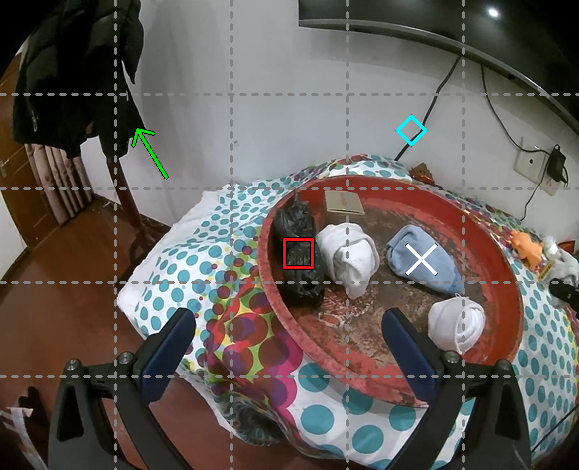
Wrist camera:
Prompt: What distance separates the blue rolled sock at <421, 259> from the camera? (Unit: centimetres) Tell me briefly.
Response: 20.2 cm from the camera.

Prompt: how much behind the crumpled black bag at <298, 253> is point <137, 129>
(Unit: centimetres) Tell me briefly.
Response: 38.5 cm.

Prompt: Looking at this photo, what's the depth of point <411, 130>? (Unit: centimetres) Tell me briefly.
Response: Roughly 37.7 cm.

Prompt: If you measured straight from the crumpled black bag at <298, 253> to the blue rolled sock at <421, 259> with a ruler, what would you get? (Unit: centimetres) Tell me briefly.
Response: Around 13.3 cm.

